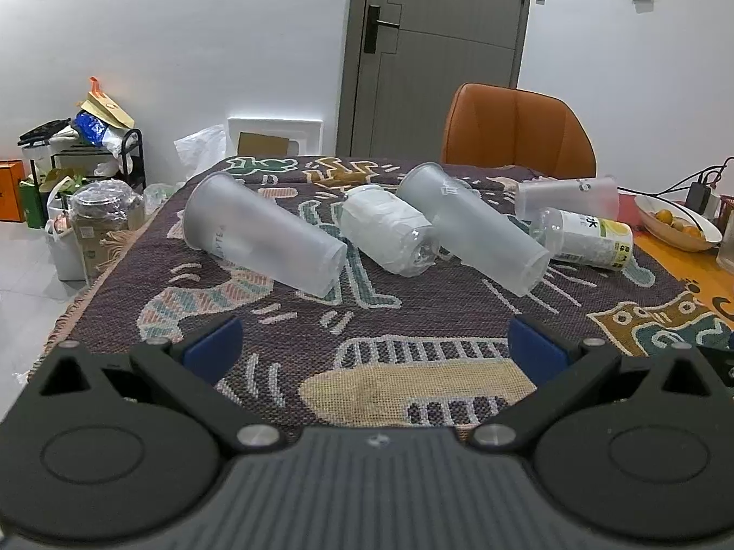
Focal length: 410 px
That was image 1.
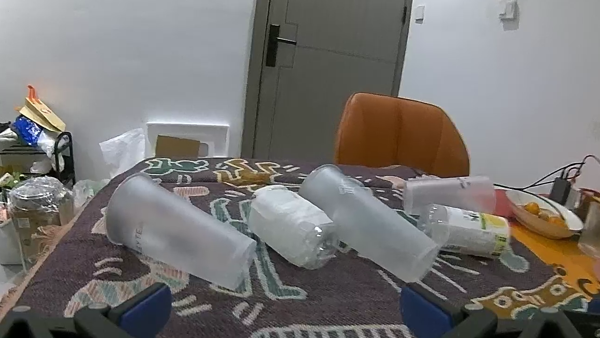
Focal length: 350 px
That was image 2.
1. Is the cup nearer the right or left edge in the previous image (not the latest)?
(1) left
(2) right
1
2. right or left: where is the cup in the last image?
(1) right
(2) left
2
